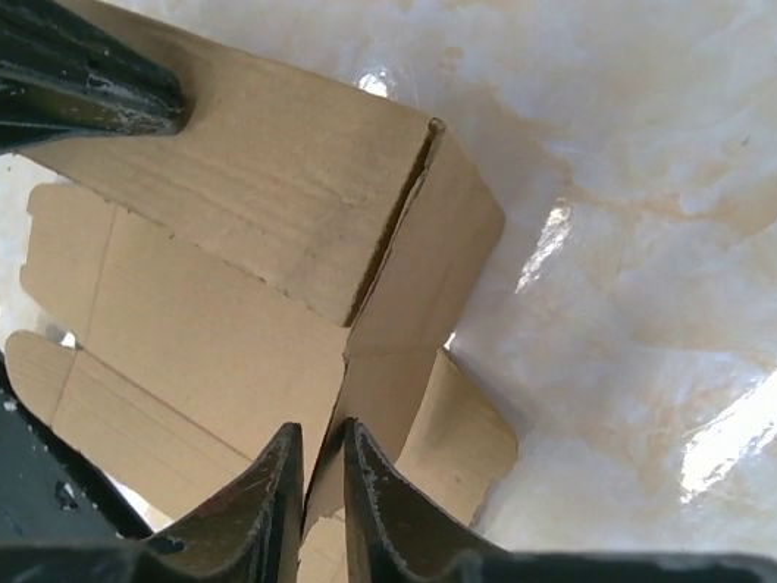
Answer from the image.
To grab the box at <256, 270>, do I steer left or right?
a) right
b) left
b
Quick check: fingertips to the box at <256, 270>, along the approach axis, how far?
2.7 centimetres
